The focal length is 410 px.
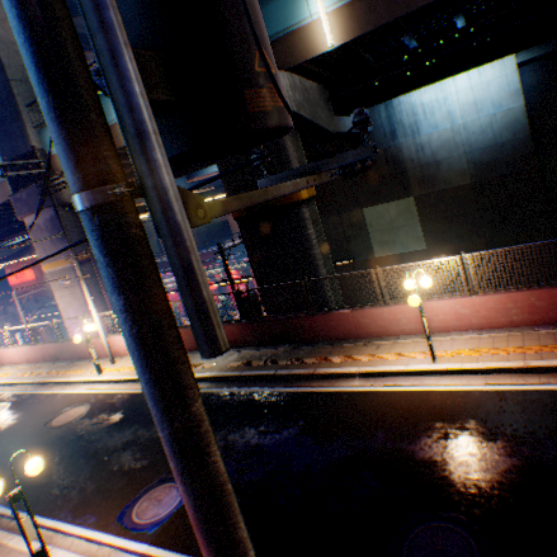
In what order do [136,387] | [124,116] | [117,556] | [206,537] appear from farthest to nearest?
[136,387]
[117,556]
[206,537]
[124,116]

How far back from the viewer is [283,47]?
13568 mm

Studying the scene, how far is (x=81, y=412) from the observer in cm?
1534

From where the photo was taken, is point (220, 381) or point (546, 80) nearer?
point (220, 381)

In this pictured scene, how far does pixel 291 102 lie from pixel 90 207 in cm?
1368

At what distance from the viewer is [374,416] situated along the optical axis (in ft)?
31.2

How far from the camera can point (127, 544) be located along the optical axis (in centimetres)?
830

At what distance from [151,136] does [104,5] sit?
49 cm

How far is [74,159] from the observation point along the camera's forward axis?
4.81 ft

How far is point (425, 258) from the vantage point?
22.4 metres

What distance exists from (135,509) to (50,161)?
24.6 ft

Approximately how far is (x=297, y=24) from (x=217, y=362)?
12.2m

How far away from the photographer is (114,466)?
439 inches

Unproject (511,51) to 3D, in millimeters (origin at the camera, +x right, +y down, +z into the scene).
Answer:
(8709, -8487, 13899)

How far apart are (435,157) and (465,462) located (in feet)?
55.3

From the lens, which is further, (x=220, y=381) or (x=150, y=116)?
(x=220, y=381)

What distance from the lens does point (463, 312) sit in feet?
37.1

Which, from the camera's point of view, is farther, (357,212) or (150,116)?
(357,212)

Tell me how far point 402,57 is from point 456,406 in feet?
41.3

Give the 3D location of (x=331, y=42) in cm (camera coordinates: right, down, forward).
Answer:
(178, -785, 1265)

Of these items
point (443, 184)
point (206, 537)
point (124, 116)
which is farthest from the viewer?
point (443, 184)

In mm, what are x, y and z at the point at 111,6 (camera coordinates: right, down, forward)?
(-622, -1018, 1454)

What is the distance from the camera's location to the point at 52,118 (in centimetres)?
144
